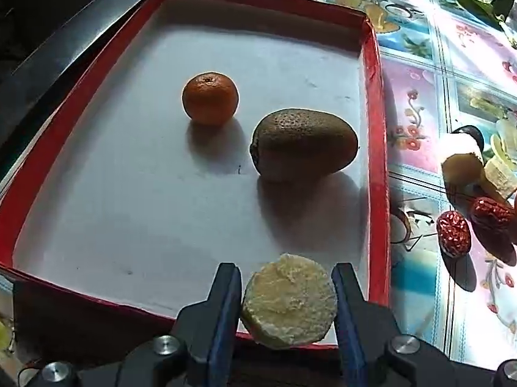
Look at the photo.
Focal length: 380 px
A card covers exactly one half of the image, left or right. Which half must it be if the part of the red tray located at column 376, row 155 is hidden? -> right
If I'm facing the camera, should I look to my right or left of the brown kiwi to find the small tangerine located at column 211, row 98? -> right
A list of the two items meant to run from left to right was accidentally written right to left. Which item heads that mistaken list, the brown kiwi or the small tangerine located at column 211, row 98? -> the brown kiwi
